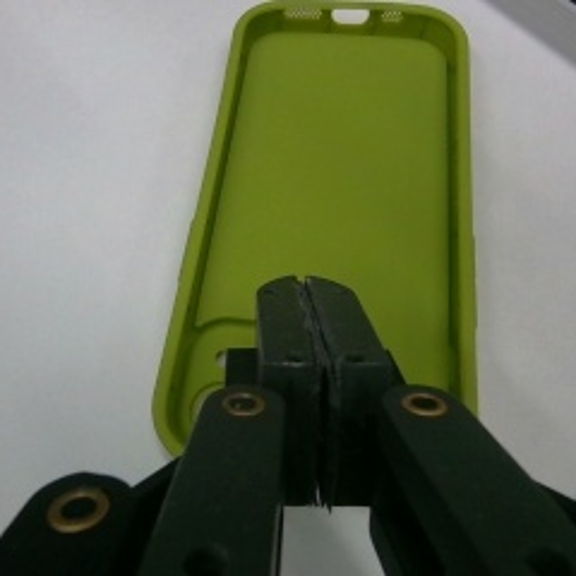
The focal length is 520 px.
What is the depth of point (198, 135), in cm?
17.2
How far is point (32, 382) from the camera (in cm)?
14.2
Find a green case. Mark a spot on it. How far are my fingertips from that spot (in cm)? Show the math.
Where the fingertips would meet: pixel (297, 327), depth ≈ 11.2 cm
Green case: pixel (337, 198), depth ≈ 15.8 cm
Ahead = object depth - fingertip depth = 15.8 - 11.2 = 4.6 cm
Right of the fingertips ≈ 1.6 cm
Down from the fingertips ≈ -3.6 cm
Distance = sqrt(ahead^2 + right^2 + down^2) = sqrt(4.6^2 + 1.6^2 + (-3.6)^2) = 6.1 cm
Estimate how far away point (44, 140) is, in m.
0.175
